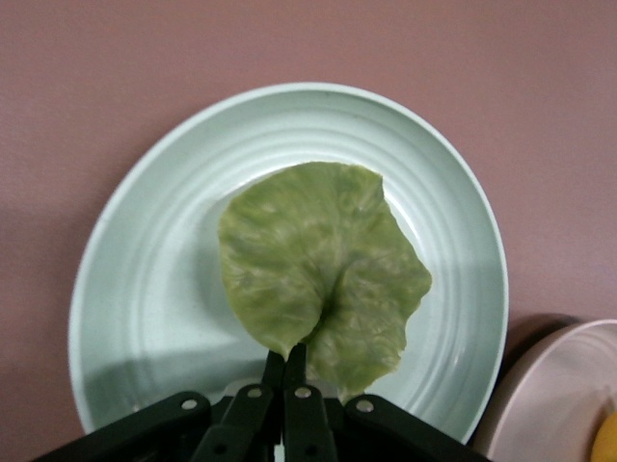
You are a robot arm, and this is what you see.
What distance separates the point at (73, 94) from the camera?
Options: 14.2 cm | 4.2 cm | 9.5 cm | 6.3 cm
14.2 cm
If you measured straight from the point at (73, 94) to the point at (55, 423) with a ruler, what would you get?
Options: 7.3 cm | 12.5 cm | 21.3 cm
12.5 cm
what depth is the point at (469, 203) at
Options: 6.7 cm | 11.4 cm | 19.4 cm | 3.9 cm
19.4 cm
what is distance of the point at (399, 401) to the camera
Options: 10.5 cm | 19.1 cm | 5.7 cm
19.1 cm
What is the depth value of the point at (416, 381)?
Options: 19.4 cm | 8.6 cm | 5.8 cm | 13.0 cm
19.4 cm
